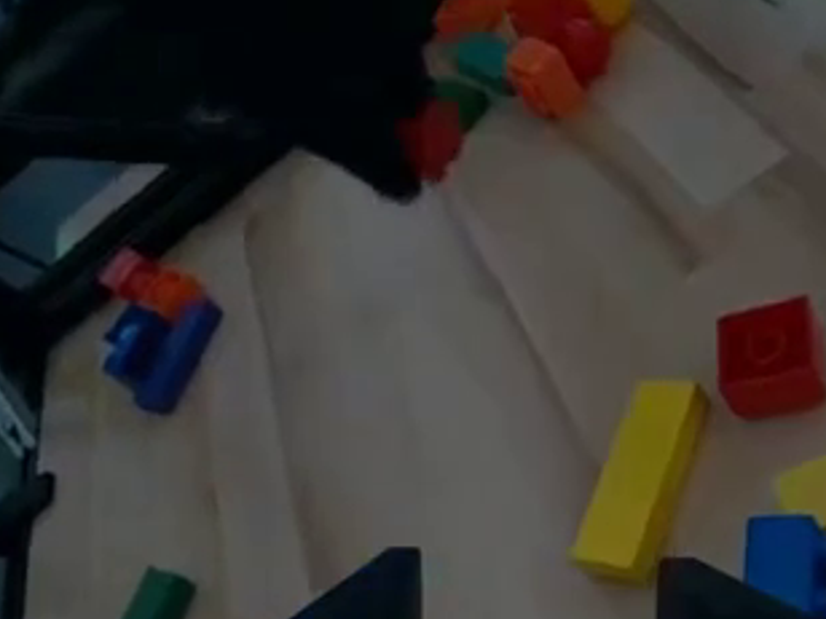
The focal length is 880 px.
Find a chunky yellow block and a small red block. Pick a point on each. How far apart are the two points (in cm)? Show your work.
Chunky yellow block: at (623, 534), depth ~ 29.7 cm
Small red block: at (765, 336), depth ~ 29.8 cm
Gap in the image plane ~ 8.3 cm
Depth gap = 29.8 - 29.7 = 0.1 cm
Straight-line distance = sqrt(gap in the image plane**2 + depth gap**2) = sqrt(8.3**2 + 0.1**2) = 8.3 cm
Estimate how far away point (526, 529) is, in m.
0.34
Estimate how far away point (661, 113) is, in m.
0.42
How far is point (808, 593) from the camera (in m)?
0.24
